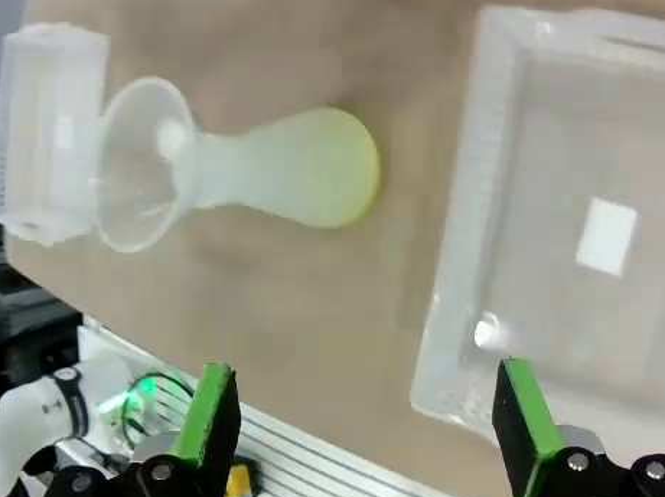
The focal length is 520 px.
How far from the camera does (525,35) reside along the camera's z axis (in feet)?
1.002

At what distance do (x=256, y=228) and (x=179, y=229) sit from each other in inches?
4.54

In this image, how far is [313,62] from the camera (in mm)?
461

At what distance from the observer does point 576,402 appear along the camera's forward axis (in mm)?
378

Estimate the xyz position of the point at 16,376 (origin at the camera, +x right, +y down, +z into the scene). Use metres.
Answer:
(-1.449, 0.585, 2.036)

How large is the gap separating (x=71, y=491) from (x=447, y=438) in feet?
1.339

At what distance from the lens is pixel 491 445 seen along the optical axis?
422 mm

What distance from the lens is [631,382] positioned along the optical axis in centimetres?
35.3

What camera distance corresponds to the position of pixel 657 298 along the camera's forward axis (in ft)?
1.106

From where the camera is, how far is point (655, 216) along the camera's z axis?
0.331 metres

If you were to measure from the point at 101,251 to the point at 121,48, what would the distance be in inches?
10.81

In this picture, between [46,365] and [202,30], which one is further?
[46,365]

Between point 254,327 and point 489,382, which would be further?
point 254,327

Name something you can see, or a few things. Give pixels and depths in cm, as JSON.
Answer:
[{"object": "flask", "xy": [277, 169], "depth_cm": 35.4}, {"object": "liquid", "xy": [354, 177], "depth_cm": 41.2}]

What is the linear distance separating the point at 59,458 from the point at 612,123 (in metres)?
1.244

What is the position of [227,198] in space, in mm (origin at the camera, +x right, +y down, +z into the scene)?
(-68, -32, 329)

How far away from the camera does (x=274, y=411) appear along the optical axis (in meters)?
0.545
